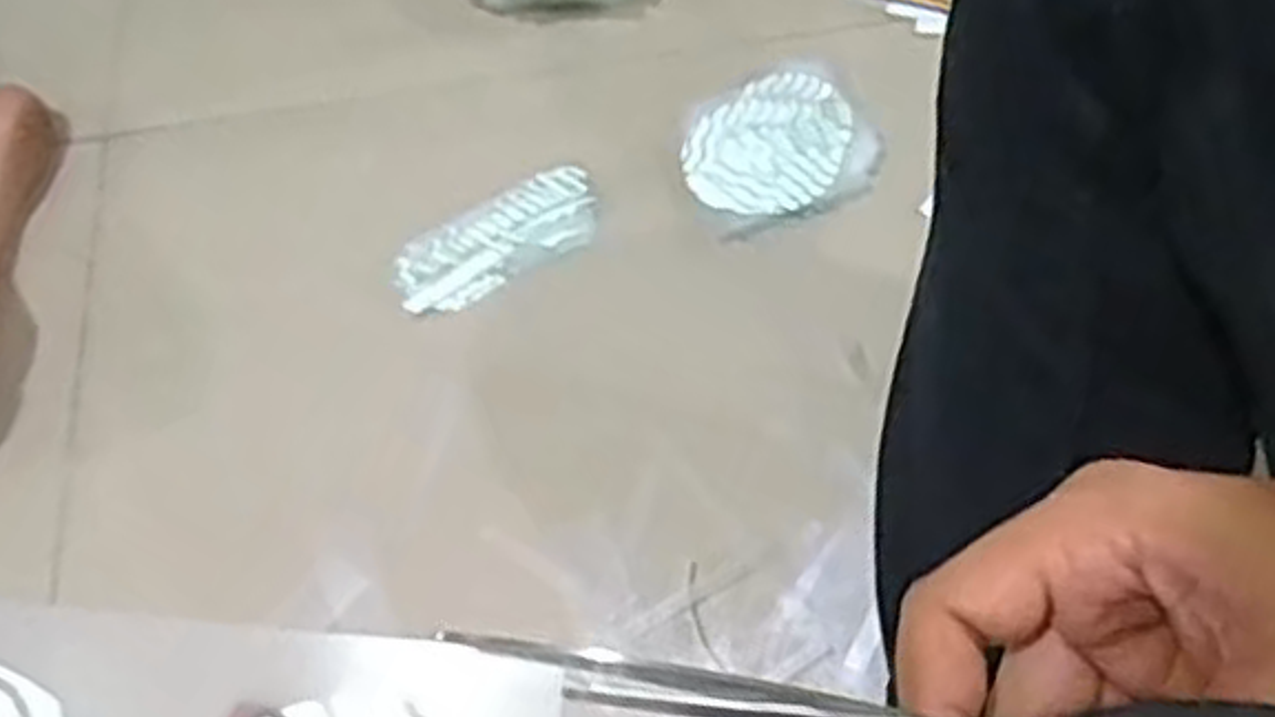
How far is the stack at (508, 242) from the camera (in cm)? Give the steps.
Opposite edges: (400, 295), (595, 190)
Physical size ≈ 11.1 cm
Size in the image = √((595 - 400)² + (295 - 190)²) = 221 px
Focal length ≈ 1390 px
Depth = focal length · physical size / size in the image = 1390 · 11.1 / 221 = 69.8 cm
